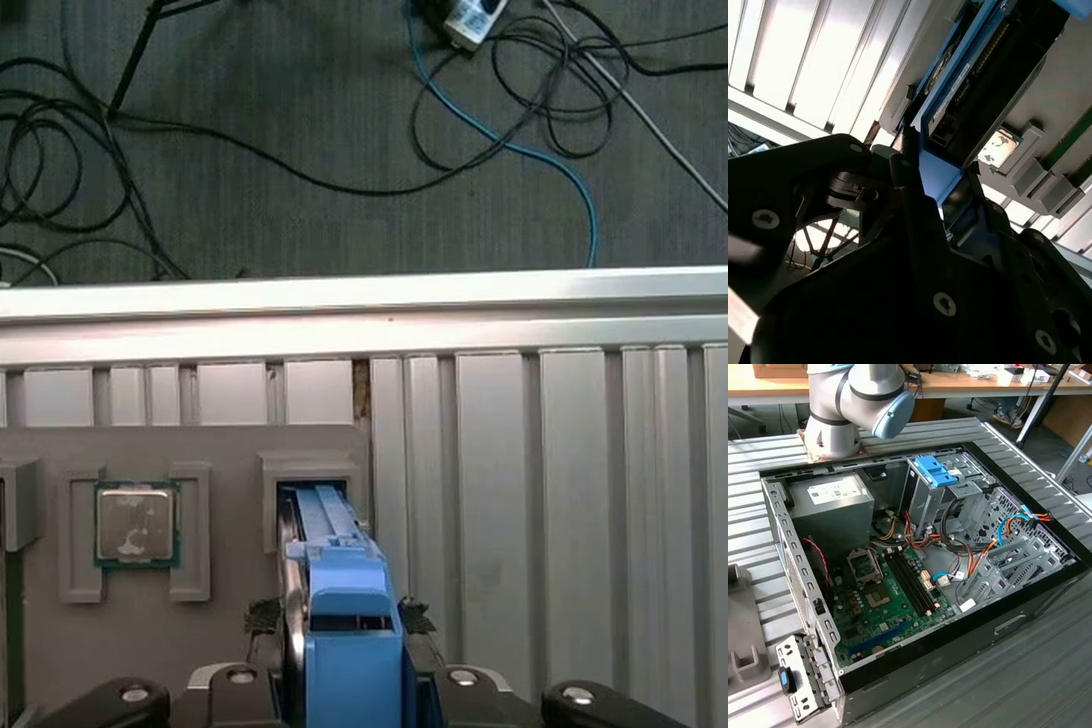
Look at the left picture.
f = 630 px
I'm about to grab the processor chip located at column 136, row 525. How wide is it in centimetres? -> 3.5 cm.
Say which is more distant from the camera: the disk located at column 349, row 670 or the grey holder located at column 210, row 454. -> The grey holder.
